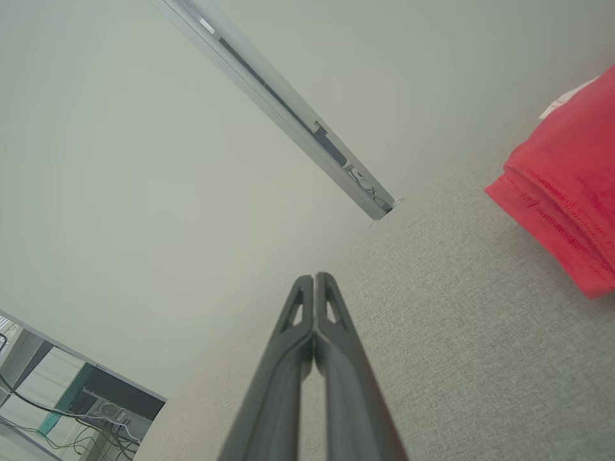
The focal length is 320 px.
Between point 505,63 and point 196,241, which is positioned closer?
point 505,63

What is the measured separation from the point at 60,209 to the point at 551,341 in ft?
3.327

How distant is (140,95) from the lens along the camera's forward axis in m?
0.697

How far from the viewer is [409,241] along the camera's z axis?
0.366 m

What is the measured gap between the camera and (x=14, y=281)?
3.011ft

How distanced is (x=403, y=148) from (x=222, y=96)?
408 millimetres

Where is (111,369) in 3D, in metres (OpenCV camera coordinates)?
(-0.674, 0.476, 1.046)

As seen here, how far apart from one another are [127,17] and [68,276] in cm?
69.9

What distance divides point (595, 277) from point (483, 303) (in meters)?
0.078

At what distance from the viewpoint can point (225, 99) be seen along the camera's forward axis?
69.9cm

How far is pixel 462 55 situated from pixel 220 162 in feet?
1.807

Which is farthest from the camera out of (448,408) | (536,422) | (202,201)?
(202,201)

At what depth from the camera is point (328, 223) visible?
796 mm

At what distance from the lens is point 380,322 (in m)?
0.300

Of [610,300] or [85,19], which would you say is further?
[85,19]

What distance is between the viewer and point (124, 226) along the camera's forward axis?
83.2 centimetres

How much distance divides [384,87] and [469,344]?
1.919 feet

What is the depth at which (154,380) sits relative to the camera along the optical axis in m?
1.066

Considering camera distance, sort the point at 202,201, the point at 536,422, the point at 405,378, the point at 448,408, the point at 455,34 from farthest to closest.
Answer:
the point at 202,201 → the point at 455,34 → the point at 405,378 → the point at 448,408 → the point at 536,422

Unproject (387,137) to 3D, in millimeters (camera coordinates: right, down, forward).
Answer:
(174, -203, 707)

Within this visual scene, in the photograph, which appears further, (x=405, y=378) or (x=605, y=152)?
(x=405, y=378)

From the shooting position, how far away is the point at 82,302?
0.940 m

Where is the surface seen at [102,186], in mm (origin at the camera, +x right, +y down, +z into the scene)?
(-508, -108, 788)
